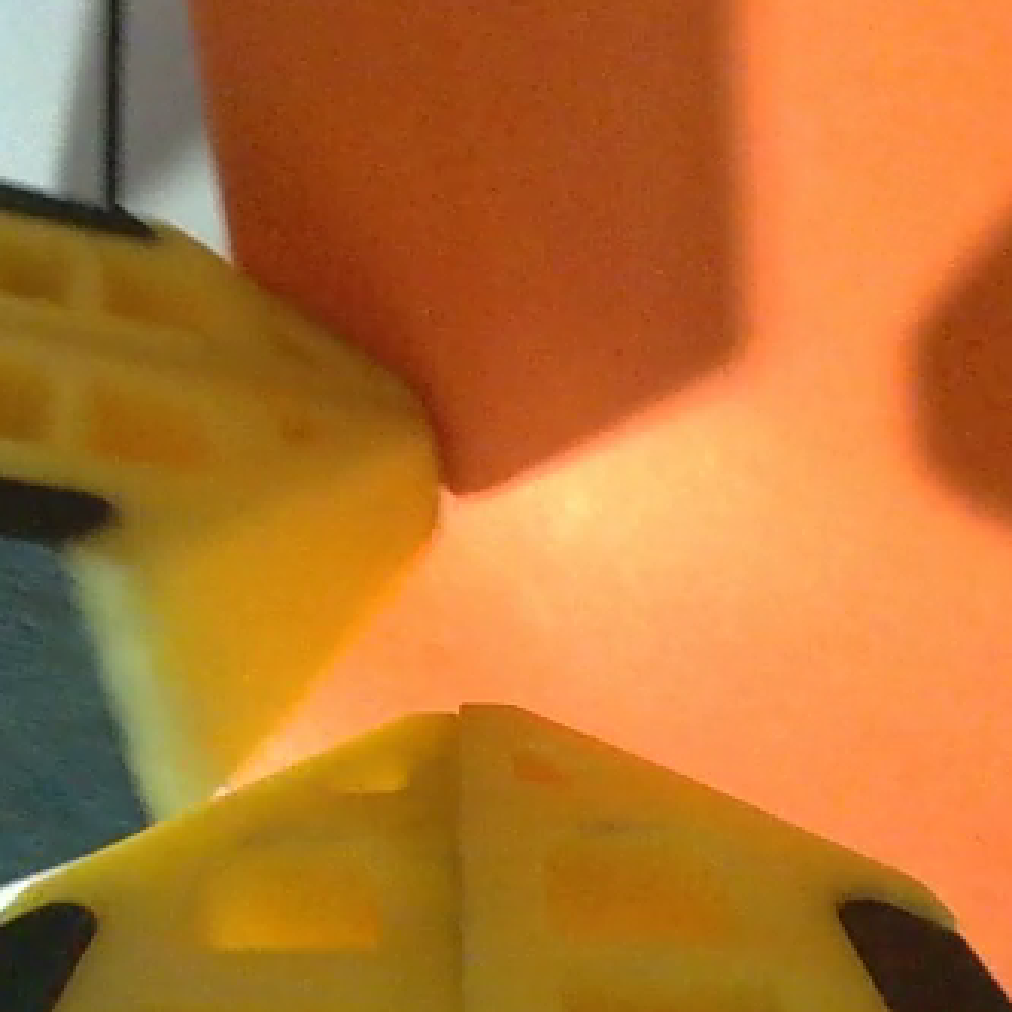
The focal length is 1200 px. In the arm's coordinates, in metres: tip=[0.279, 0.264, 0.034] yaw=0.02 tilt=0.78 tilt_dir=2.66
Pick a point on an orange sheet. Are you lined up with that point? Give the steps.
Orange sheet: pixel (767, 19)
Spot straight below the gripper: (627, 679)
Offset right in the image ≈ 0.015 m
Offset up in the image ≈ 0.058 m
Image right, in the arm's axes = (cos(yaw), sin(yaw)) = (cos(0.02), sin(0.02)) = (1.000, 0.020)
Image up, in the arm's axes = (-sin(yaw), cos(yaw)) = (-0.020, 1.000)
Move = offset right · image right + offset up · image up = 0.015 · (1.000, 0.020) + 0.058 · (-0.020, 1.000) = (0.014, 0.058) m
Goal = tip + move = (0.279, 0.264) + (0.014, 0.058) = (0.293, 0.322) m
Distance to move = √(0.014² + 0.058²) = 0.060 m
Lined up (within 0.02 m)? 0.060 ≥ 0.02, so no
